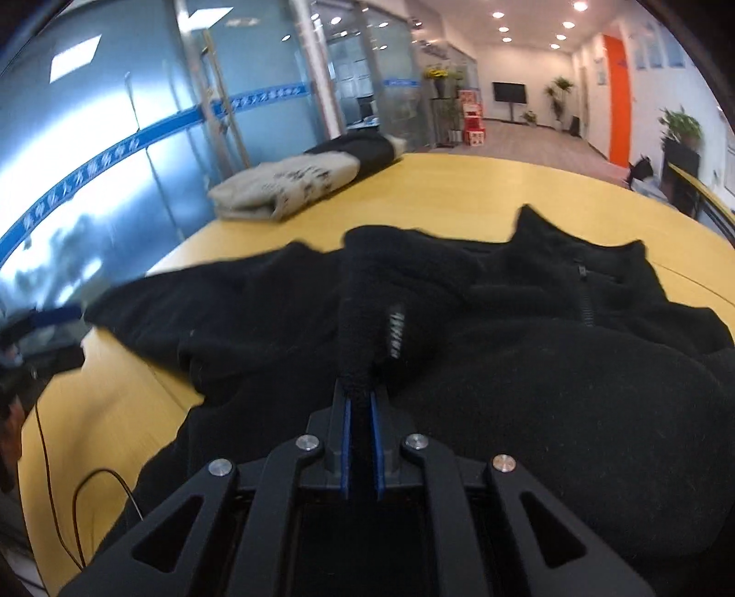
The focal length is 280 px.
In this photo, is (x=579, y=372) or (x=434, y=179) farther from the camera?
(x=434, y=179)

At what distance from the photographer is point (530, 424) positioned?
11.5 cm

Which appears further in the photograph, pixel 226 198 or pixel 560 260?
pixel 226 198

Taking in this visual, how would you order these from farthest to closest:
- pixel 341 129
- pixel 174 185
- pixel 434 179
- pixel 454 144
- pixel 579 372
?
pixel 454 144
pixel 341 129
pixel 174 185
pixel 434 179
pixel 579 372

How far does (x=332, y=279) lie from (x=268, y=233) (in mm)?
213

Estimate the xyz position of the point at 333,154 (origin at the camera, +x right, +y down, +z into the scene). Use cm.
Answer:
(-4.7, -31.9, 50.1)

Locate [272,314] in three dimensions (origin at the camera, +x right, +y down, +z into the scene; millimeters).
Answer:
(-77, 0, 249)

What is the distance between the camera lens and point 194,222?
131.9 centimetres

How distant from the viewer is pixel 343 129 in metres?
1.99

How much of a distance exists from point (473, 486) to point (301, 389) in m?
0.14

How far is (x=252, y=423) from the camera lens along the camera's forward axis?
165mm

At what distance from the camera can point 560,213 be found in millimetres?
315

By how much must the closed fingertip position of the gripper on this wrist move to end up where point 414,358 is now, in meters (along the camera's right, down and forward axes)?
(0.029, -0.013, 0.017)

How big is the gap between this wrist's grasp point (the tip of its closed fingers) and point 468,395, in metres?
0.06

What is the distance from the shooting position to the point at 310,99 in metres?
1.68

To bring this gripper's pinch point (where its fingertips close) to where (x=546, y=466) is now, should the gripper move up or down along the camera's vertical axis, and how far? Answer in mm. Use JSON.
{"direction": "down", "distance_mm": 36}

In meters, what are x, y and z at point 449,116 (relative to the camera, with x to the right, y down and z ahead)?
(1.458, -3.116, 3.470)

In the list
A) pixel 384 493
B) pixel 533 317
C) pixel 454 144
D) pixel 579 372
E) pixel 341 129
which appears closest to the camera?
pixel 384 493

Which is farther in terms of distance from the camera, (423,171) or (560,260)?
(423,171)

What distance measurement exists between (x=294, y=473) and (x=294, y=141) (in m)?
2.14

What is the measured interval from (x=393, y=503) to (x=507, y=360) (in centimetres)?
11.8

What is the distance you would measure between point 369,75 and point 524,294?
322.2 centimetres

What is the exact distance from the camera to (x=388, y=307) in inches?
5.76

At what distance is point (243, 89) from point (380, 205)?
1.65m

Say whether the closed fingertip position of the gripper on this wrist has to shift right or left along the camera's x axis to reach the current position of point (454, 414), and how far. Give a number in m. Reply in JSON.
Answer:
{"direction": "right", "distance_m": 0.048}

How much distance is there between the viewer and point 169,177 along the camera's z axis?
1.10 metres

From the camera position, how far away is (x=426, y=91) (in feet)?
10.10
